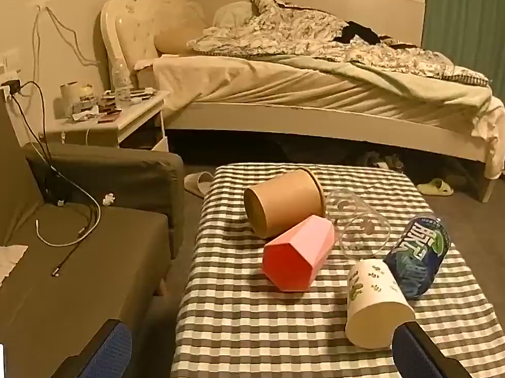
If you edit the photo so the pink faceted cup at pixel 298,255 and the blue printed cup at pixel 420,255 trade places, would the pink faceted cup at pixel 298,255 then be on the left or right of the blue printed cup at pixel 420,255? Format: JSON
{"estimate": "right"}
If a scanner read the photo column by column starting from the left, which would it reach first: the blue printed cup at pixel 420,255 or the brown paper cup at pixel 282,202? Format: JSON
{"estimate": "the brown paper cup"}
